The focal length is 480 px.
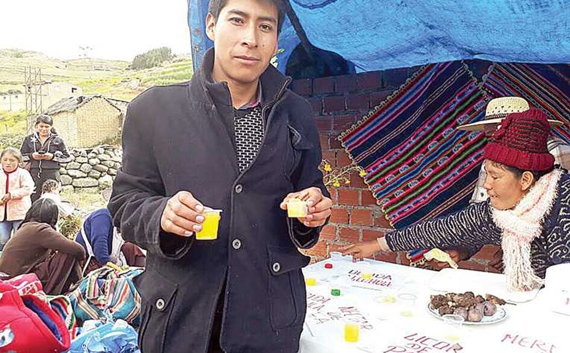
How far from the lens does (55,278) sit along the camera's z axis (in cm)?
371

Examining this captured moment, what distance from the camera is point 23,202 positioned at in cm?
636

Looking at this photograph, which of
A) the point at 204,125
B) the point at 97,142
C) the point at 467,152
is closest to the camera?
the point at 204,125

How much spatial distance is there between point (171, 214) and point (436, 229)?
5.92 ft

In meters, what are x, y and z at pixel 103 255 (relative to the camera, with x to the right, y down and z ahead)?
(-1.49, 0.65, 3.91)

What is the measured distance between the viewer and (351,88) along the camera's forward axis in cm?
382

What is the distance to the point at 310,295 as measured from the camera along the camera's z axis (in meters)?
2.30

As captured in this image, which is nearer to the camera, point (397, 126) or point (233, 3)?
point (233, 3)

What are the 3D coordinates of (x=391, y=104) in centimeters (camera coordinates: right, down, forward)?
(79, -53, 353)

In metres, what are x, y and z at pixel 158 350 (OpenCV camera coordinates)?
(-0.34, 0.47, 1.27)

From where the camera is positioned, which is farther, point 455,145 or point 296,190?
point 455,145

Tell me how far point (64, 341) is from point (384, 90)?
2687 mm

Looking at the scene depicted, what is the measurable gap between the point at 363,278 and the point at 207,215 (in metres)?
1.58

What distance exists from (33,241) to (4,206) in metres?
3.04

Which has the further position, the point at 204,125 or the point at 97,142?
the point at 97,142

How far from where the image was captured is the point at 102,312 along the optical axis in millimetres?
3195

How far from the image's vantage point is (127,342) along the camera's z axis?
2.83 meters

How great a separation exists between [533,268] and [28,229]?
139 inches

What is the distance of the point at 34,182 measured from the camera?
277 inches

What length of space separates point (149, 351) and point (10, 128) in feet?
55.5

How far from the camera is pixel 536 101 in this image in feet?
9.70

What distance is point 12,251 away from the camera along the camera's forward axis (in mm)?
3715

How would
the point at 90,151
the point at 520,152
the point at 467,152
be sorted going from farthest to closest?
the point at 90,151, the point at 467,152, the point at 520,152
